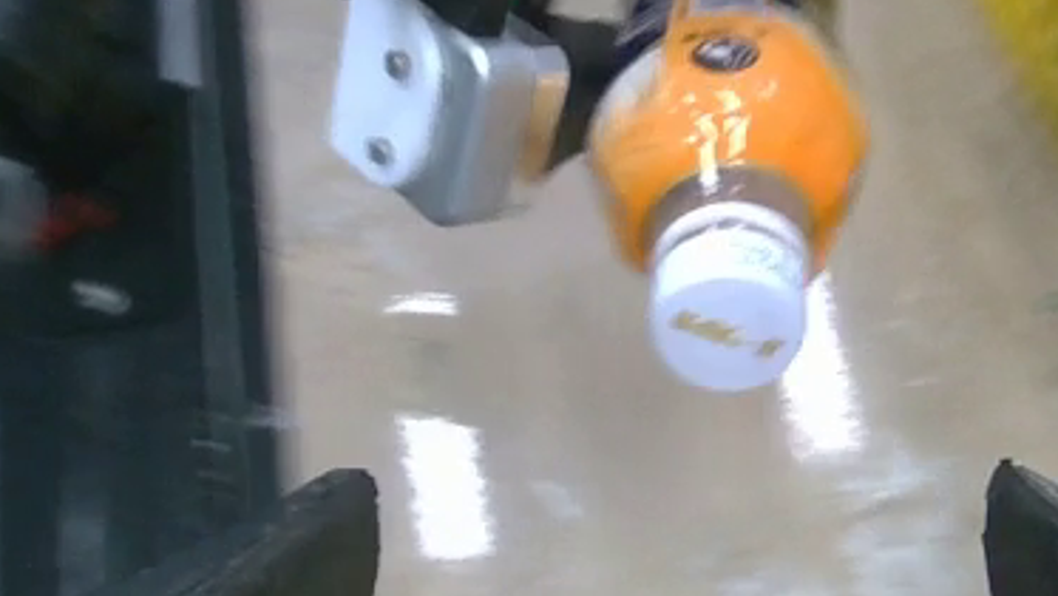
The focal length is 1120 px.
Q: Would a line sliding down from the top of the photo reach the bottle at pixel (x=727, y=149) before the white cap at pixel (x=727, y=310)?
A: yes
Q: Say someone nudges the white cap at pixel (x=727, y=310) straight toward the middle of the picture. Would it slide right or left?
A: left
